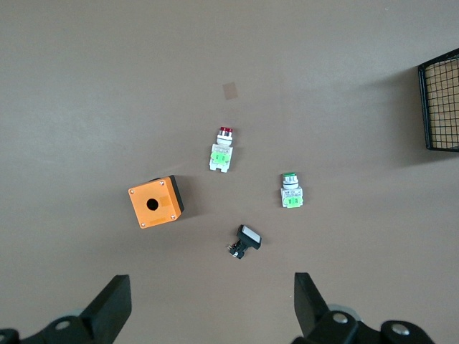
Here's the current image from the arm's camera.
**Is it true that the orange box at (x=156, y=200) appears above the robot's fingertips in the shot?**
yes

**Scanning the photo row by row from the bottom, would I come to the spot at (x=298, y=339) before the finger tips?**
yes

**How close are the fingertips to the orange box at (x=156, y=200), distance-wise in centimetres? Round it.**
37 cm

